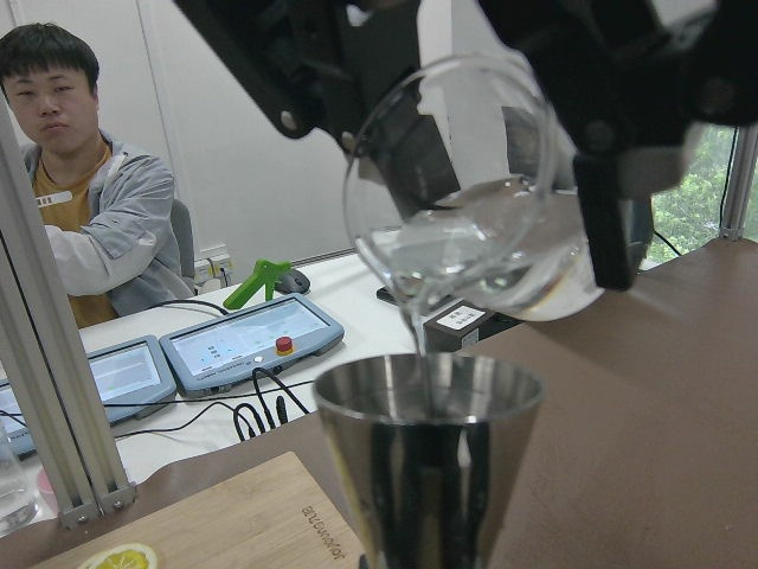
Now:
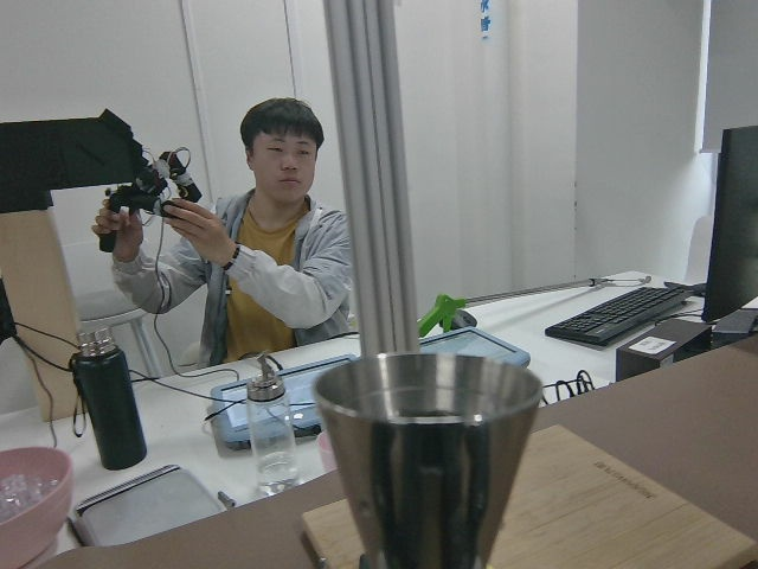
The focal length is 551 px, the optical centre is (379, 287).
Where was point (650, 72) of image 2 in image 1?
out of view
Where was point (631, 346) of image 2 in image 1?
[440, 320]
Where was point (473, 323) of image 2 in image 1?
[304, 285]
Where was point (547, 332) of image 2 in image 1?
[378, 294]
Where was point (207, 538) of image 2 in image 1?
out of view
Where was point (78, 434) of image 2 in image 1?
out of view
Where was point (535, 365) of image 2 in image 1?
[351, 339]
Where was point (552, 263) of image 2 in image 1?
hidden
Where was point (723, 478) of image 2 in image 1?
hidden
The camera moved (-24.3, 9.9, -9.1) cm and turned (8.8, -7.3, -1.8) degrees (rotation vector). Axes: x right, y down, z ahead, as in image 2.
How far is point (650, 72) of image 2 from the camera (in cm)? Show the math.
Match in image 1: out of view, so can't triangulate
Depth by eye ≈ 243.0 cm
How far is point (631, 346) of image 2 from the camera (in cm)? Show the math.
Match in image 1: (440, 320)
Lens distortion: small
With the camera's turn undone = (440, 320) rotated by (-8.8, 7.3, 1.8) degrees = (512, 411)
Parallax in x = 512 - 631 = -119 px
Pixels from centre = 512 - 379 = 133 px
Depth = (focal length · move right - pixels from centre · move ahead) / parallax = (551 · (-24.3) - 133 · (-9.1)) / (-119) = (-13389.3 - (-1210.3)) / (-119) = -12179 / (-119) = 102.3 cm
